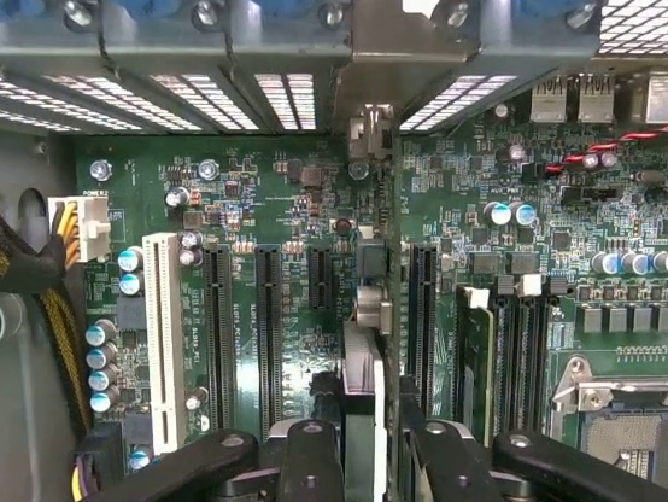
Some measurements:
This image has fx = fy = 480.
Prompt: Where along the depth axis is the point at column 141, row 41, counting from the camera?
Response: 7.7 centimeters.

Prompt: How far back from the lens is the point at column 408, row 343?
Response: 19.3 centimeters.

Prompt: Tell me the distance between the point at column 408, row 343 and the point at column 141, row 41.
Response: 14.9 centimeters.

Prompt: What is the depth value of the point at column 45, row 188?
Response: 17.6 centimeters.

Prompt: what depth is the point at column 340, row 211 at
Response: 18.9 centimeters.

Prompt: What's the as-the-crow-flies distance from the point at column 340, row 211 to the point at column 206, row 398?
Response: 9.4 centimeters.

Prompt: Need depth of the point at column 513, row 109 from the camera.
Response: 18.3 centimeters.

Prompt: Tell me the distance from the camera to the point at column 493, row 146.
Response: 18.7 centimeters.

